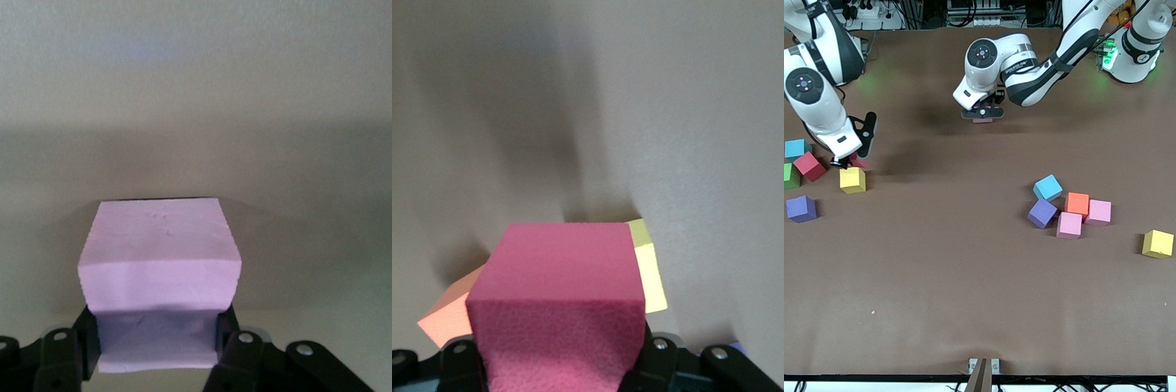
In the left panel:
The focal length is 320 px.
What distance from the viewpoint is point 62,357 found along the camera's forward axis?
0.097 metres

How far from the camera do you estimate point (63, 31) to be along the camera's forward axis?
0.143m

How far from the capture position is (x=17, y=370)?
100mm

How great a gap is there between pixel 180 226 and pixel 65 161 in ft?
0.247

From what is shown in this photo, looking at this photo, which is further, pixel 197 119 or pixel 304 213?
pixel 304 213

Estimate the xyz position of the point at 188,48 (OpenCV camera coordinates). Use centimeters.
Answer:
(-0.3, -6.9, 14.9)

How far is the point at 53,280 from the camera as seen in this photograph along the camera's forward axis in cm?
19.5

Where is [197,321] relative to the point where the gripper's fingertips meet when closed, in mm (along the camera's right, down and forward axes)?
(18, -12, -32)

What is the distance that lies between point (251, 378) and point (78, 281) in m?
0.141

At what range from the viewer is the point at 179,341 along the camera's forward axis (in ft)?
0.438

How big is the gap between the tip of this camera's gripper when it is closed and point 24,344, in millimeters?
120

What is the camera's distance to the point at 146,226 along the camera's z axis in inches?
5.51

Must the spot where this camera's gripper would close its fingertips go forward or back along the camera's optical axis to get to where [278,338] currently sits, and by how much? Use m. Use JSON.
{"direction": "forward", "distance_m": 0.059}

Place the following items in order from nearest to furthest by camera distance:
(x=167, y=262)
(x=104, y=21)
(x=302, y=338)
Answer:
(x=167, y=262) < (x=104, y=21) < (x=302, y=338)

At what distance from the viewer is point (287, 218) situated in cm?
18.4

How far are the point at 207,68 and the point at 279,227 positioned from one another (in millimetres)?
96

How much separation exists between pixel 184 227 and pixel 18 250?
114 mm

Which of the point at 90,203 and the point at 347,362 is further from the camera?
the point at 347,362

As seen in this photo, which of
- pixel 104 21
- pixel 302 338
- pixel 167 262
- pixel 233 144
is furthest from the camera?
pixel 302 338

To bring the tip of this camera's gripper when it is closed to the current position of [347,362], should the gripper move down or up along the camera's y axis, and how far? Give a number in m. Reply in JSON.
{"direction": "down", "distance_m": 0.058}

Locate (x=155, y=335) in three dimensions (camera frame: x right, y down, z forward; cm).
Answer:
(-1.7, 5.9, 13.1)

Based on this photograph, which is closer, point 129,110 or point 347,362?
point 129,110

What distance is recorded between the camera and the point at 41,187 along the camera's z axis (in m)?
0.171

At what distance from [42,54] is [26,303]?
15.3 cm

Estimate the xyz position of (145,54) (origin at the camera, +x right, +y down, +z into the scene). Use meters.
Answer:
(-0.024, -0.067, 0.149)

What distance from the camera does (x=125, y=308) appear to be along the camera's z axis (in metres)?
0.125

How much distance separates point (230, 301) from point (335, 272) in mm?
103
